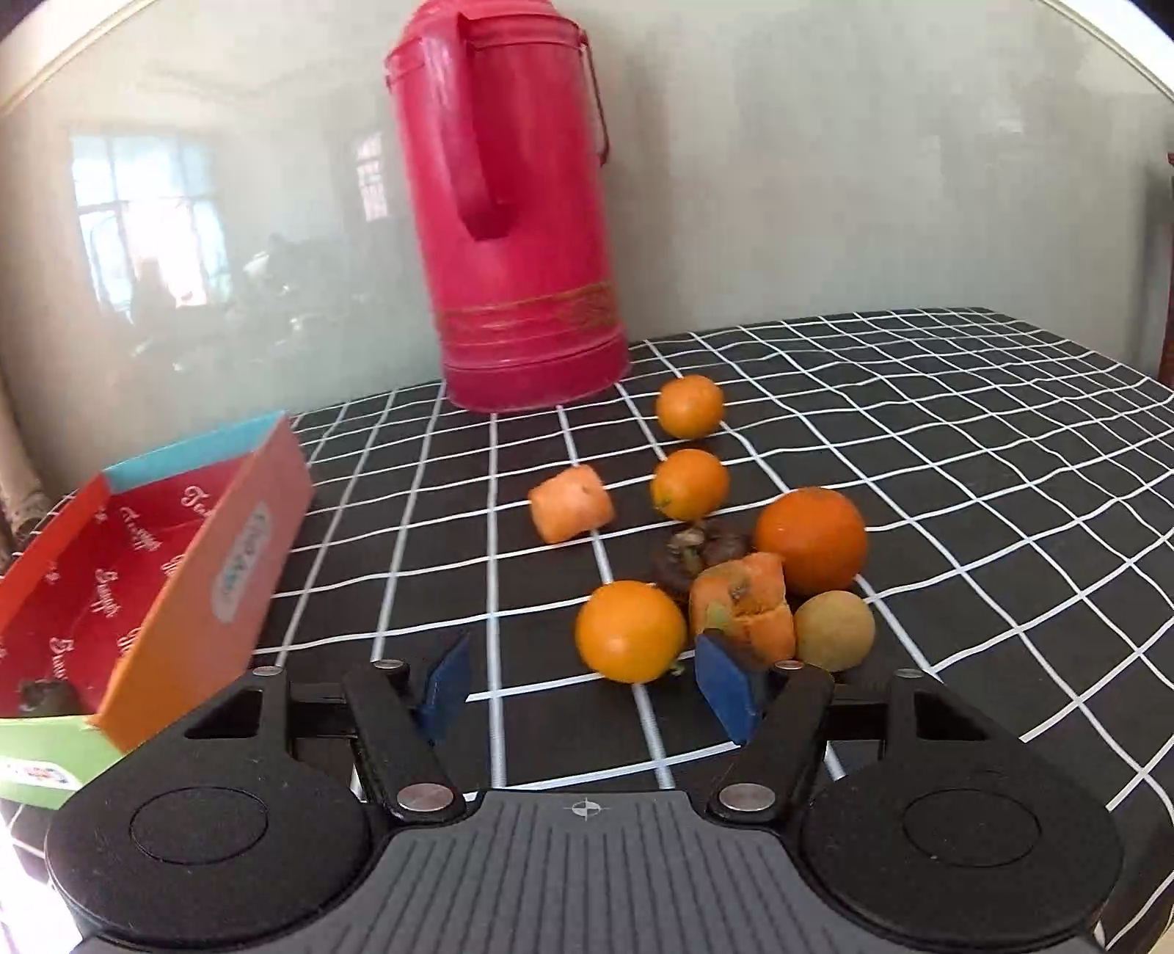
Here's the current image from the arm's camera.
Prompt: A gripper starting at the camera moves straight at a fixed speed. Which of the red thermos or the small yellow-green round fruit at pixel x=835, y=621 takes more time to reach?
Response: the red thermos

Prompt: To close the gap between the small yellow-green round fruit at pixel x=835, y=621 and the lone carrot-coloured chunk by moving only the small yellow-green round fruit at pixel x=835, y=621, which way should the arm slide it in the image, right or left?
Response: left

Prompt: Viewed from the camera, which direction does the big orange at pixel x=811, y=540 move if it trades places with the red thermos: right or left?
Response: left

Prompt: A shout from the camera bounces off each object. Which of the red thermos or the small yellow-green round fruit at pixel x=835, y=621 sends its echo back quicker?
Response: the small yellow-green round fruit

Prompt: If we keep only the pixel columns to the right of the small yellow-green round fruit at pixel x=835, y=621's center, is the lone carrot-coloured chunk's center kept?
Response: no

